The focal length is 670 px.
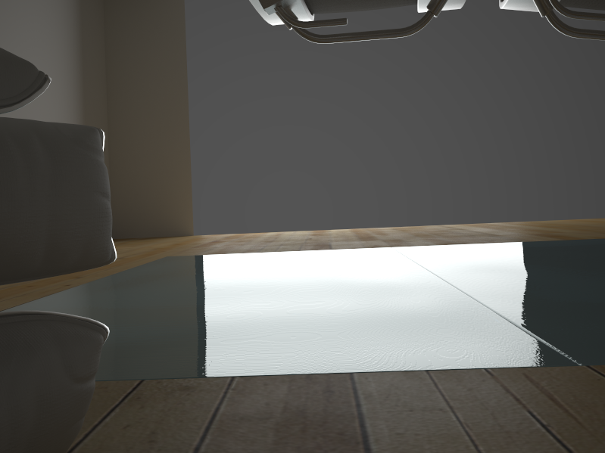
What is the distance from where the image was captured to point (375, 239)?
4080mm

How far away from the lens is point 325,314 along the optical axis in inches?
53.7

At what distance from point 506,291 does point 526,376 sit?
2.54 ft

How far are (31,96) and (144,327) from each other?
781mm

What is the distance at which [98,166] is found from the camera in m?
0.54

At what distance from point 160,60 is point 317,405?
220 inches

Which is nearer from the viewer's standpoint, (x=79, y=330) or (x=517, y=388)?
(x=79, y=330)

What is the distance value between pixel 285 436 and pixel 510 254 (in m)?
2.10

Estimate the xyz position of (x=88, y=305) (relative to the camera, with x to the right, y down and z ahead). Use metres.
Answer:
(-0.53, 0.19, 1.66)

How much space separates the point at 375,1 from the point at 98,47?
581 cm

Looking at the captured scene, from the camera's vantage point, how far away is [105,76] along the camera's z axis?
5.93m

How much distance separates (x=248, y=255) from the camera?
10.4 feet

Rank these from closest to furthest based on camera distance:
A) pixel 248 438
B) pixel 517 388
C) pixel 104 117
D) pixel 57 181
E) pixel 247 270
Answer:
1. pixel 57 181
2. pixel 248 438
3. pixel 517 388
4. pixel 247 270
5. pixel 104 117

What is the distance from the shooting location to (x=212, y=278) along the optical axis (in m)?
2.17

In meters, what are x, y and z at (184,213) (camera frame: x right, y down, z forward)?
(-1.05, -0.12, 5.96)

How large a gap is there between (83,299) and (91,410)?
1050mm

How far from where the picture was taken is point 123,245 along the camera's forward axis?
15.5ft

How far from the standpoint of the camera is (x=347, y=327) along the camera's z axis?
122cm

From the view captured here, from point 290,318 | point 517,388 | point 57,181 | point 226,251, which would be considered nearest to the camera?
point 57,181

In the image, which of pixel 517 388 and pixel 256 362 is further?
pixel 256 362

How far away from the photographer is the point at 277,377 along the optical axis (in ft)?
2.91

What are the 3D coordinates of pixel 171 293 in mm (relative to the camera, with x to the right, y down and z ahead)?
(-357, 181, 1835)

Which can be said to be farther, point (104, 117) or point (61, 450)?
point (104, 117)
